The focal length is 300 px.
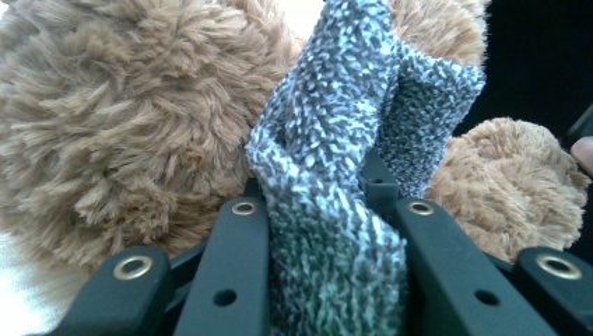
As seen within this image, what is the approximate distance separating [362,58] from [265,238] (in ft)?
0.17

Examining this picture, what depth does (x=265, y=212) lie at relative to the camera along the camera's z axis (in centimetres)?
7.8

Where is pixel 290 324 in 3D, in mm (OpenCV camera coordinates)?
(-2, 37, 73)

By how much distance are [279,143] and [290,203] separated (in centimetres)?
1.9

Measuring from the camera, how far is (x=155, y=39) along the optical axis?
96mm

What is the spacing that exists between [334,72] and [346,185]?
2.9 cm

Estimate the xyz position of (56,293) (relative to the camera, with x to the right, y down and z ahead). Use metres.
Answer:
(-0.102, 0.053, 0.128)

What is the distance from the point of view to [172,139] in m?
0.10

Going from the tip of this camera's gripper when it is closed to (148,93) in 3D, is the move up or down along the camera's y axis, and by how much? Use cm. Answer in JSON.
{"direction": "up", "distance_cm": 2.0}

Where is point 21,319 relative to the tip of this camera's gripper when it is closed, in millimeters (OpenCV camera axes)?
(-115, 65, 13)

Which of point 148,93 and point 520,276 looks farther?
point 148,93

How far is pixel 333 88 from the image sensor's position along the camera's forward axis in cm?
7.8

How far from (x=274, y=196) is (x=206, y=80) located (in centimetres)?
5.5

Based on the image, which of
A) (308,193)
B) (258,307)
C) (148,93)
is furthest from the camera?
(148,93)

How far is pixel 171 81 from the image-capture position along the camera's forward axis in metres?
0.10

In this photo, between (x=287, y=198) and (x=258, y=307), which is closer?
(x=258, y=307)

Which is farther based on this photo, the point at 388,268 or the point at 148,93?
the point at 148,93

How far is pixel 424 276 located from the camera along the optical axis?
6.0cm

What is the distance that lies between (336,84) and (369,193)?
30mm

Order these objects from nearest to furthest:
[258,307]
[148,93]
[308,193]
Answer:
[258,307], [308,193], [148,93]

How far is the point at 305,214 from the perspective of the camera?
0.07m

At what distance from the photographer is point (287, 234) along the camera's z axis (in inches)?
2.88

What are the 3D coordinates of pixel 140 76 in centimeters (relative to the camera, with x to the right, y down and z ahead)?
(-5.1, -3.0, 9.8)

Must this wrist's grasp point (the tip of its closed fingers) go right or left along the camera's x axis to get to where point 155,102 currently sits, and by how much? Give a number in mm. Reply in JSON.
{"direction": "left", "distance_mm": 51}

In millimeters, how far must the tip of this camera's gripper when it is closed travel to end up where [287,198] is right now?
36

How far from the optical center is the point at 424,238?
2.60 inches

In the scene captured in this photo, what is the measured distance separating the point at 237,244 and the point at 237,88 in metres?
0.07
